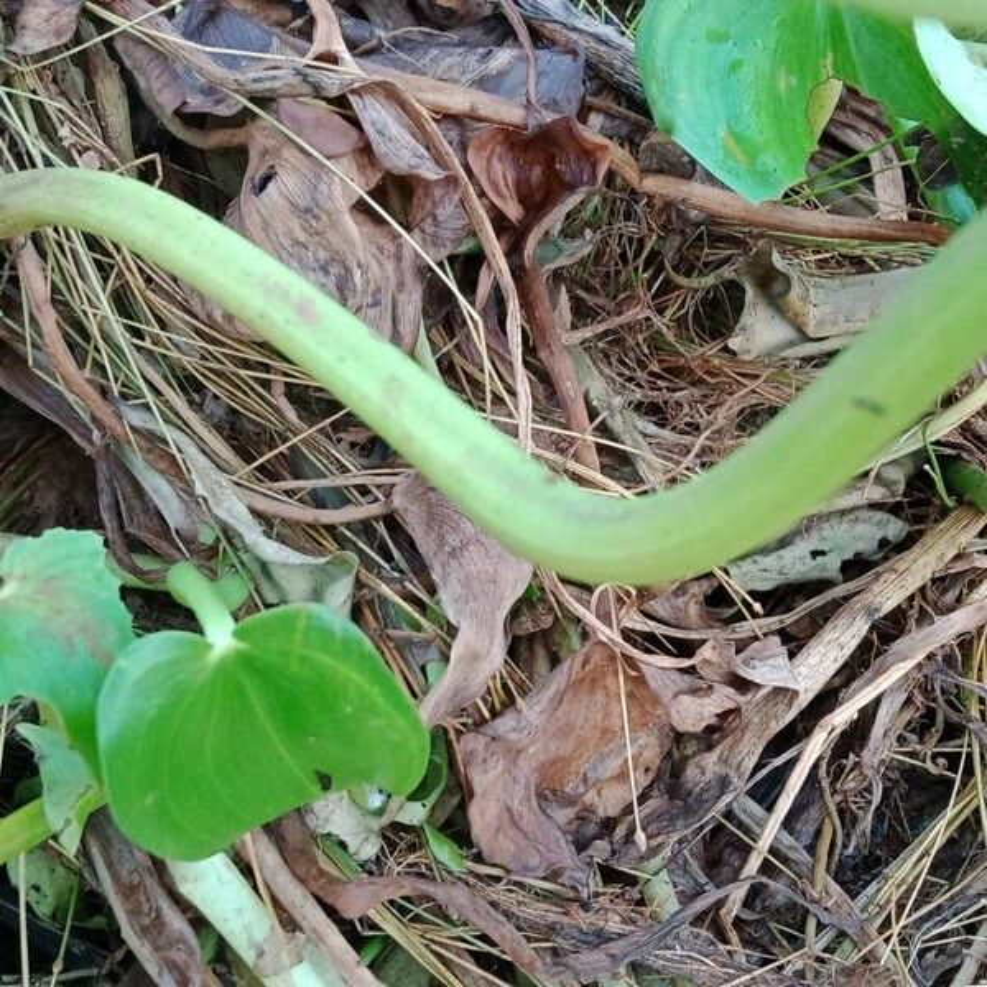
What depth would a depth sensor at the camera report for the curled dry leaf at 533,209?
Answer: 50.4 centimeters.
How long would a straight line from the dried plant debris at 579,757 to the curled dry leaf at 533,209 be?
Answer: 15.1 centimeters.
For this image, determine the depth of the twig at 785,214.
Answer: 53.0 centimeters.
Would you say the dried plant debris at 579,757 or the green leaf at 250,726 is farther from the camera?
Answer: The dried plant debris.
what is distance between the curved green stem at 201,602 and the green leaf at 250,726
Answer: 3.5 centimeters.
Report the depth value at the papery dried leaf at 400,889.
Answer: 47.6 centimeters.
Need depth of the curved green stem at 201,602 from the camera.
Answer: 42.5 centimeters.
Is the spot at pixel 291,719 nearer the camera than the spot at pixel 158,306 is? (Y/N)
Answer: Y.
